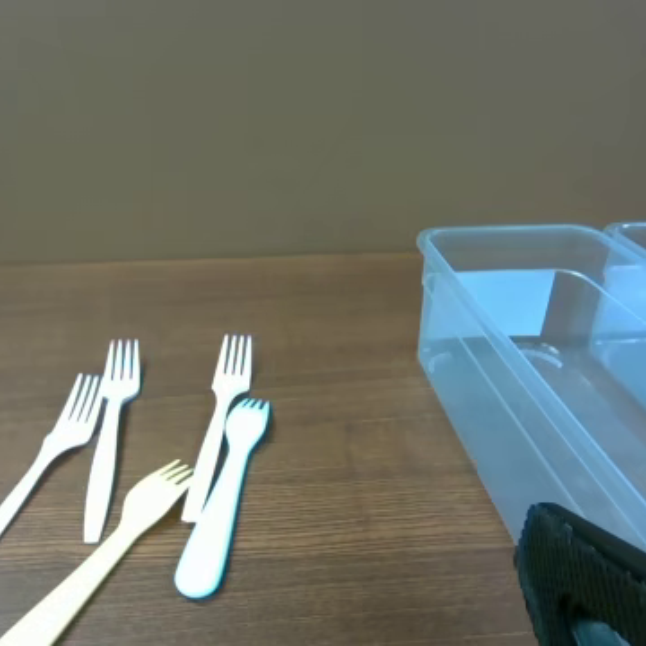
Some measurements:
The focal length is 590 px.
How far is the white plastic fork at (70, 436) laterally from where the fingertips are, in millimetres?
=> Left 115 millimetres.
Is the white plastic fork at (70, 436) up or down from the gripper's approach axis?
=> Down.
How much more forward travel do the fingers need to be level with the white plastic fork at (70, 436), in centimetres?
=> 23.5 centimetres.
